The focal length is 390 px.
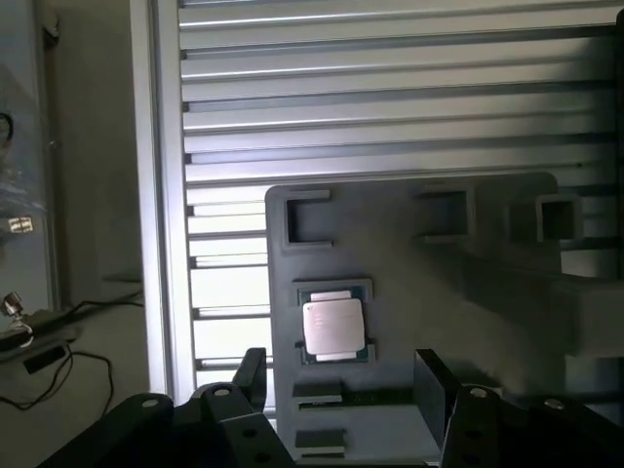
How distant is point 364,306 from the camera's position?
27.9 centimetres

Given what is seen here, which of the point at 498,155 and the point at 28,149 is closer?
the point at 498,155

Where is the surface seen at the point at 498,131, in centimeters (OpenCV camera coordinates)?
(14.1, -8.1, 28.7)

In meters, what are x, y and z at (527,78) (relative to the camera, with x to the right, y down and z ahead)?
(0.162, -0.120, 0.285)

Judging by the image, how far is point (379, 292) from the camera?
285 mm

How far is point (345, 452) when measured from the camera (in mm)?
285

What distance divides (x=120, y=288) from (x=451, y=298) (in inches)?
42.94

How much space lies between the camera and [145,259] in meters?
0.294

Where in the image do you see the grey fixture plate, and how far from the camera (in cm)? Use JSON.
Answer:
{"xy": [429, 292], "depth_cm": 28.4}

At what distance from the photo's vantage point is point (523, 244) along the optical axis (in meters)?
0.281

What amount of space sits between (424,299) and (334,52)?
0.650ft

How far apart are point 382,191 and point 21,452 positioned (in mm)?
1454

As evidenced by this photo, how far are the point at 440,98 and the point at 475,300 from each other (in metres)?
0.151

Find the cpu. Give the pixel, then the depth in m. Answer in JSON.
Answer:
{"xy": [333, 327], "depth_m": 0.270}

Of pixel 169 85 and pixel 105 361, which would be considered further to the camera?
pixel 105 361

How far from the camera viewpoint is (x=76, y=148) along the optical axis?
112.9 cm

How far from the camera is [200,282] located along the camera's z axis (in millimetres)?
295

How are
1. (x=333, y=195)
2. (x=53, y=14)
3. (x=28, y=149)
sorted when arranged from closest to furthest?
(x=333, y=195) → (x=28, y=149) → (x=53, y=14)

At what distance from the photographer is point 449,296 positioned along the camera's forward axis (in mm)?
283
